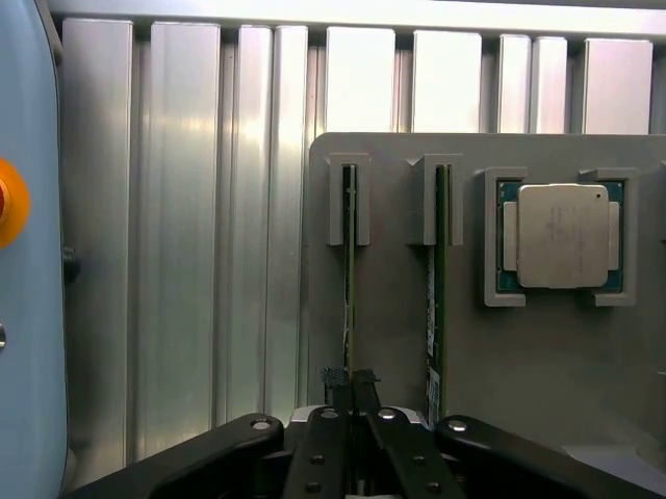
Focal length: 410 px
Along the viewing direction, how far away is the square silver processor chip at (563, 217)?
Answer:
0.167 m
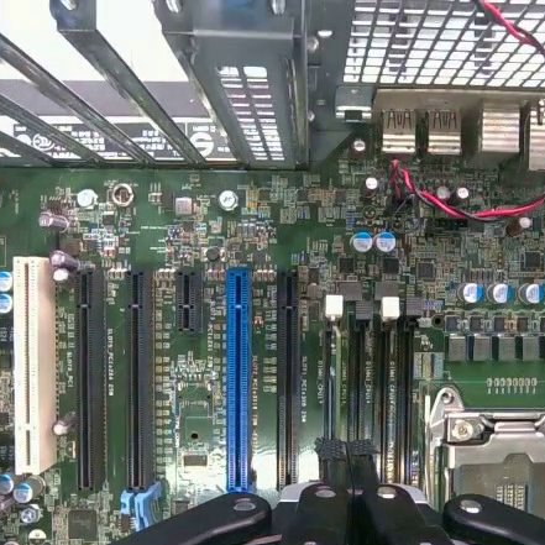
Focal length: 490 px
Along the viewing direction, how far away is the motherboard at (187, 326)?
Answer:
0.196 m
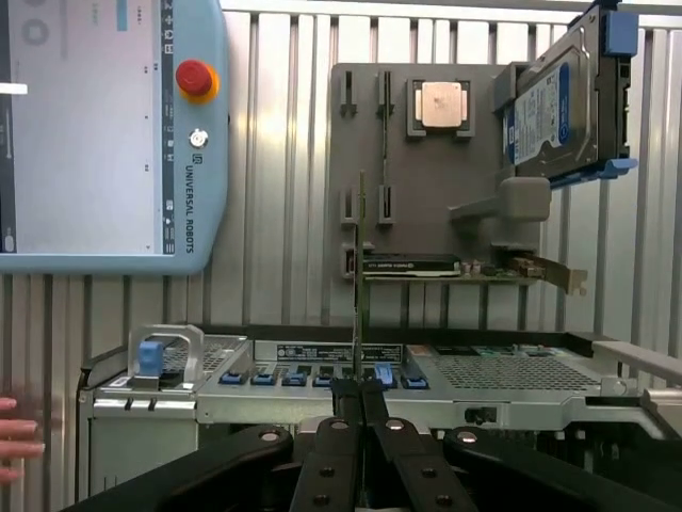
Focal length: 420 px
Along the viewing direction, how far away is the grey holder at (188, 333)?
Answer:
0.285 m
